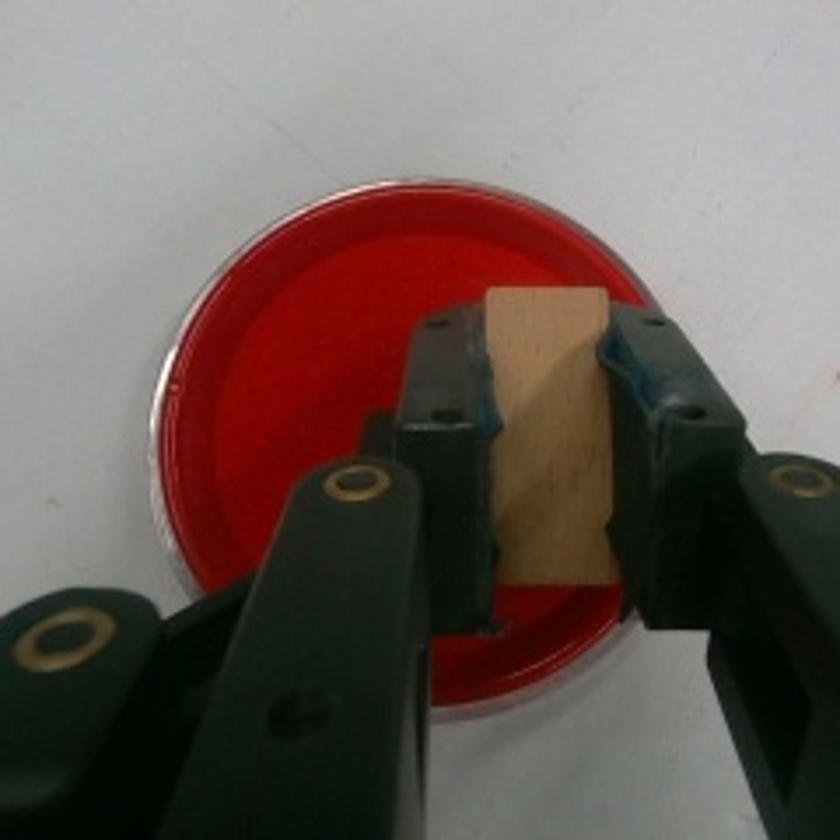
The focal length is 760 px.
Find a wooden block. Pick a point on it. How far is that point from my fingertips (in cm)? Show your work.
Where the fingertips would meet: at (534, 387), depth ≈ 10.8 cm
Wooden block: at (544, 323), depth ≈ 9.9 cm
Ahead = object depth - fingertip depth = 9.9 - 10.8 = -0.9 cm
Right of the fingertips ≈ 0.1 cm
Down from the fingertips ≈ -0.8 cm
Straight-line distance = sqrt(ahead^2 + right^2 + down^2) = sqrt((-0.9)^2 + 0.1^2 + (-0.8)^2) = 1.2 cm
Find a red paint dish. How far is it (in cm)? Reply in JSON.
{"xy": [393, 253], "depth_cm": 11.5}
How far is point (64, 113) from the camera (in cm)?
12.8
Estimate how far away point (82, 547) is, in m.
0.117
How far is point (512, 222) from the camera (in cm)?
11.5
